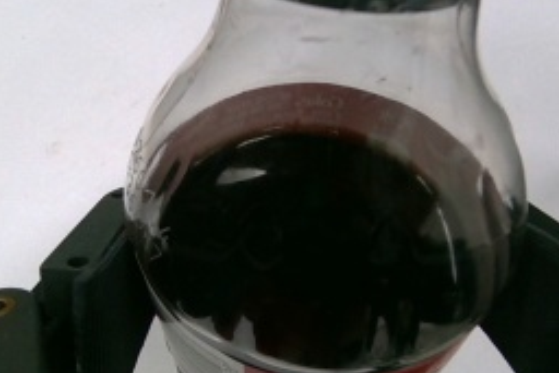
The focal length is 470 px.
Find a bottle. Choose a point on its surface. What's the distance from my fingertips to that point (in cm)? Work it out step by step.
Where the fingertips would meet: at (318, 236), depth ~ 11.2 cm
Bottle: at (324, 203), depth ~ 6.7 cm
Forward = object depth - fingertip depth = 6.7 - 11.2 = -4.5 cm
Right of the fingertips ~ -0.3 cm
Down from the fingertips ~ -0.7 cm
Straight-line distance = sqrt(forward**2 + right**2 + down**2) = sqrt((-4.5)**2 + (-0.3)**2 + (-0.7)**2) = 4.6 cm
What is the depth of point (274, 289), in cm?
6.9
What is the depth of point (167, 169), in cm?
7.4
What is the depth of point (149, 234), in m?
0.077
